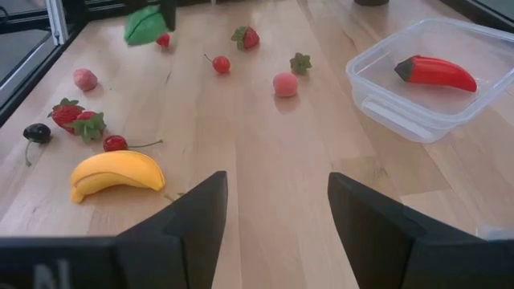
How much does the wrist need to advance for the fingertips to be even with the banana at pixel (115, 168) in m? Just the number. 0.125
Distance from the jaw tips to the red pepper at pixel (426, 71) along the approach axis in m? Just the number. 0.214
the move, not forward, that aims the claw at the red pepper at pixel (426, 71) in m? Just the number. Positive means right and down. +0.187, -0.031
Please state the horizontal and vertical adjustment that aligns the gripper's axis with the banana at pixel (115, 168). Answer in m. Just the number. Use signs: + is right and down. -0.144, +0.052
